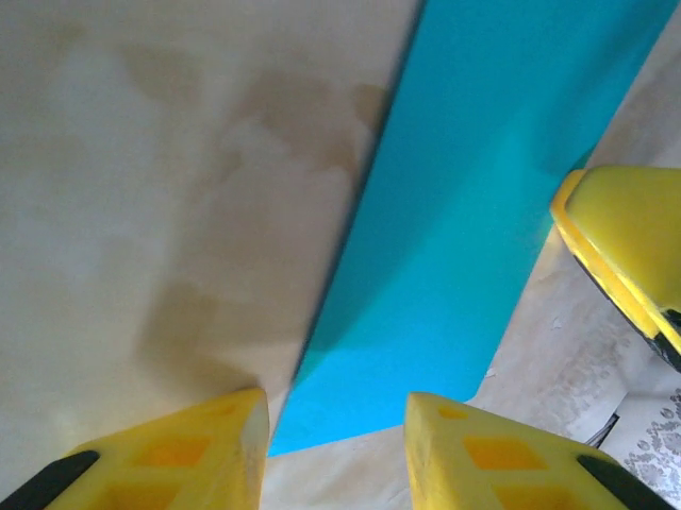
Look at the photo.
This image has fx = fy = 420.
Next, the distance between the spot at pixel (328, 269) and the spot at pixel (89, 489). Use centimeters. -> 5.4
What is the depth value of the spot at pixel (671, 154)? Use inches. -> 7.7
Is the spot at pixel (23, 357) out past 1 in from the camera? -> yep
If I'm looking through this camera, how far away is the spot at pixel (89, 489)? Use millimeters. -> 55
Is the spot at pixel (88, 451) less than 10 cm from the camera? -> yep
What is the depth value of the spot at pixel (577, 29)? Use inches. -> 4.0
